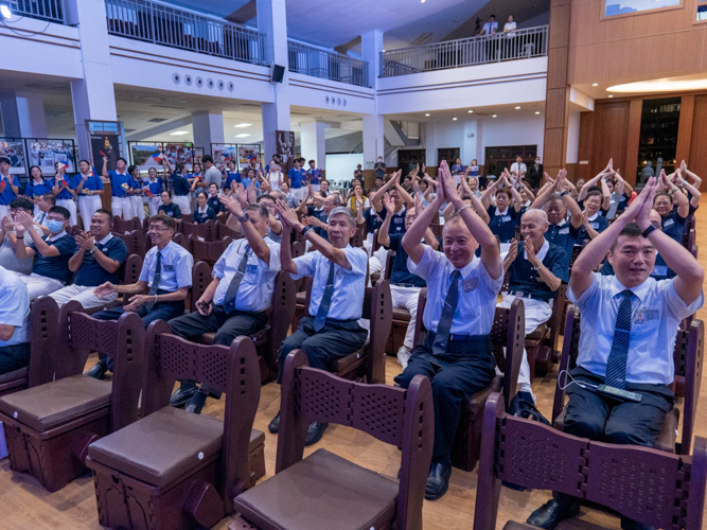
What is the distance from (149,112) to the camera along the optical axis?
1399cm

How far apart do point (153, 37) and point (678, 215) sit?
952cm

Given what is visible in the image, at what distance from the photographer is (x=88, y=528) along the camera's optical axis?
1.96 meters

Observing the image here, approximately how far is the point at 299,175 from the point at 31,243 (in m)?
7.94

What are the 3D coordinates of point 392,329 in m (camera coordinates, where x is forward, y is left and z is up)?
(3.70, -0.30, -0.49)

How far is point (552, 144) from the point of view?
43.1 ft

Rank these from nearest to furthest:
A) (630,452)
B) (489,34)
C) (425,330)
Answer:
(630,452), (425,330), (489,34)

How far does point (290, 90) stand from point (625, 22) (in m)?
8.40

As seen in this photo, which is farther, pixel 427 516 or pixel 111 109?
pixel 111 109

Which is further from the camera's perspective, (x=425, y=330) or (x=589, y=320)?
(x=425, y=330)

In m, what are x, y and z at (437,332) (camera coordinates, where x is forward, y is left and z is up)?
(2.40, -0.42, -0.34)

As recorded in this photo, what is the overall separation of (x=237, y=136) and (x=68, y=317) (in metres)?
19.8

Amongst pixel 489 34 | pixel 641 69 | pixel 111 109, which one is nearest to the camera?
pixel 111 109

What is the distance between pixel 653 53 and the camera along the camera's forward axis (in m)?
11.6

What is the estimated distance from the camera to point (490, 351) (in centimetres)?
239

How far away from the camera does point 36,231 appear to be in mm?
3598

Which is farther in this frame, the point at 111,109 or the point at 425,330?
the point at 111,109

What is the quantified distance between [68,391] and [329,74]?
13.8 metres

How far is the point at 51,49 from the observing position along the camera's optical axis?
25.3 ft

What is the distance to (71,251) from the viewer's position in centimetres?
384

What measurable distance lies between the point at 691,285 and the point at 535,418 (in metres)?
0.83

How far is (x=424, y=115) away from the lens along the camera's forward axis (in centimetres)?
1623

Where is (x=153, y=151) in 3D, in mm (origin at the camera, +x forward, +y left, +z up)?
(12127, 5151, 2927)
